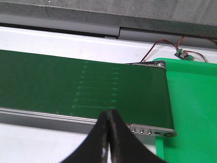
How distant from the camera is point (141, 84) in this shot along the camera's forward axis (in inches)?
13.83

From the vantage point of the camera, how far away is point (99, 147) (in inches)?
2.81

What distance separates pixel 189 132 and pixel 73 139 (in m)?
0.242

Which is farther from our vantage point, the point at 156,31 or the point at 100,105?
the point at 156,31

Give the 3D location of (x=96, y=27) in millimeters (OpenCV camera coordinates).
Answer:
(-43, -163, 534)

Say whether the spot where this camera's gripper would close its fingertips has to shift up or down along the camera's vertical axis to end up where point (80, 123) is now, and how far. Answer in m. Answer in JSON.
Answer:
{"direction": "down", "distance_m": 0.051}

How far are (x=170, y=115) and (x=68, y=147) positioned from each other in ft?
0.669

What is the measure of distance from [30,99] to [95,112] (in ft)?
0.420

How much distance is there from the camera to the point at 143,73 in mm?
372

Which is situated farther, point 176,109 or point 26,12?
point 26,12

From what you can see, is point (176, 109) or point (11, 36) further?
point (11, 36)

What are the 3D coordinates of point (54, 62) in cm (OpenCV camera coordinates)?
(-12.7, -3.6, 38.1)

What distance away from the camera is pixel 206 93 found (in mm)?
422

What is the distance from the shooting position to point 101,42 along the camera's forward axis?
1.768 feet

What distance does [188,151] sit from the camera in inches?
12.91

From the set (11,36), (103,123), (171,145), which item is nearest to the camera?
(103,123)

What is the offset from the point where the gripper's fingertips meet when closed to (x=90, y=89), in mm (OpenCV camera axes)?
(-40, -8, 221)

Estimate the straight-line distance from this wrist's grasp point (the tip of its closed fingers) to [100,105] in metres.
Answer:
0.201

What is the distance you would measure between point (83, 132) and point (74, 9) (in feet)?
1.117

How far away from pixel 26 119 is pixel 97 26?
345 millimetres

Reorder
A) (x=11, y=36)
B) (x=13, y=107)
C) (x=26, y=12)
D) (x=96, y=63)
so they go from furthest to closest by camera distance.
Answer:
1. (x=11, y=36)
2. (x=26, y=12)
3. (x=96, y=63)
4. (x=13, y=107)

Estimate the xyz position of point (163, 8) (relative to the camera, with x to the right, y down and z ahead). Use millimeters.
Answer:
(163, -211, 506)

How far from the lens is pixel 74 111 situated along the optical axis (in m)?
0.305

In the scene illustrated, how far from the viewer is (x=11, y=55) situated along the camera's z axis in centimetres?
39.0

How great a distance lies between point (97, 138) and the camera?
7.8 cm

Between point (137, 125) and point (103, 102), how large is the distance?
0.076m

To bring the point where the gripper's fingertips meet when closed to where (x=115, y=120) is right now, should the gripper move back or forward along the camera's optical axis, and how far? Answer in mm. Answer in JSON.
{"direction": "back", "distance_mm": 22}
